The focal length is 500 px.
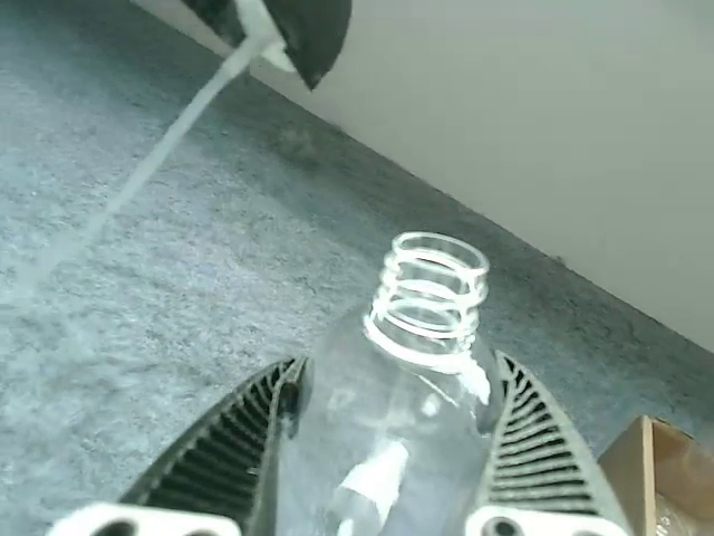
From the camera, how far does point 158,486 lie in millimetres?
76

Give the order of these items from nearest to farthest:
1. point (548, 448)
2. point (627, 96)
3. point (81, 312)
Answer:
point (548, 448), point (81, 312), point (627, 96)

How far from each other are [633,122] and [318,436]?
15.07 inches

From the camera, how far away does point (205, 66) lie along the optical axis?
1.676 ft

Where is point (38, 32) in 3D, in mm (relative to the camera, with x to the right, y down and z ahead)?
(-295, -210, 446)

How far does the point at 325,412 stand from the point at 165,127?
0.358 m

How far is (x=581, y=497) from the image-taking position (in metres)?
0.079

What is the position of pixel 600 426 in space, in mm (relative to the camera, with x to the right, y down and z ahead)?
(143, 97, 312)

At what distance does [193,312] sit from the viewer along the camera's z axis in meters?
0.267

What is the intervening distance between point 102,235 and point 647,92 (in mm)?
384

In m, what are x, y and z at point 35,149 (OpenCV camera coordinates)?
(-0.215, -0.077, 0.323)

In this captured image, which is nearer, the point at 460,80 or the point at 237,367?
the point at 237,367

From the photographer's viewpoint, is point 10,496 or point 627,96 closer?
point 10,496

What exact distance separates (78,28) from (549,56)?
0.431 m

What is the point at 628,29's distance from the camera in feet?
1.186

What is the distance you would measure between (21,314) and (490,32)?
0.376 metres

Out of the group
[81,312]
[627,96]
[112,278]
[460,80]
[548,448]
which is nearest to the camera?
[548,448]

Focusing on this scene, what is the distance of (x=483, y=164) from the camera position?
17.88 inches

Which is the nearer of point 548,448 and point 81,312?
point 548,448

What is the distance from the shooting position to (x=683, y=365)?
396 millimetres

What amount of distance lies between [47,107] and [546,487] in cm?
41.2

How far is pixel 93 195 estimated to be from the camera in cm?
30.9

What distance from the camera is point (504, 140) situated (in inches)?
17.21
